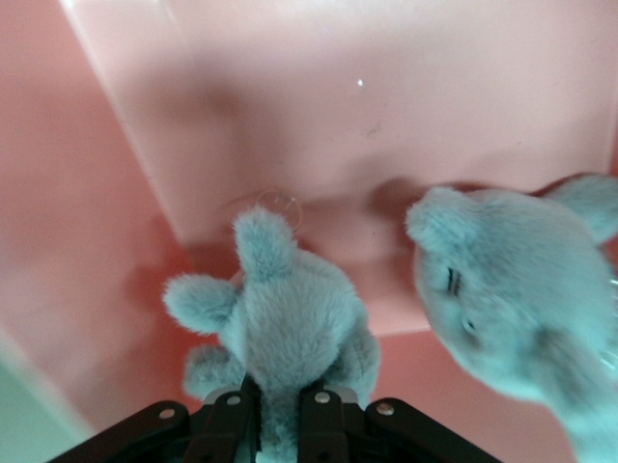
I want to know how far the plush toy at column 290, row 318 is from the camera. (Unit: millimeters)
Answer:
131
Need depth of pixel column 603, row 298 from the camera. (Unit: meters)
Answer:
0.125
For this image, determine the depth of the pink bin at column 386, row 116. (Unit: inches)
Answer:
6.5
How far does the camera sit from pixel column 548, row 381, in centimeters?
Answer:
11.4
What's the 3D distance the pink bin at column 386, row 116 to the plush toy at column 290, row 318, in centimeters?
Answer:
9.8
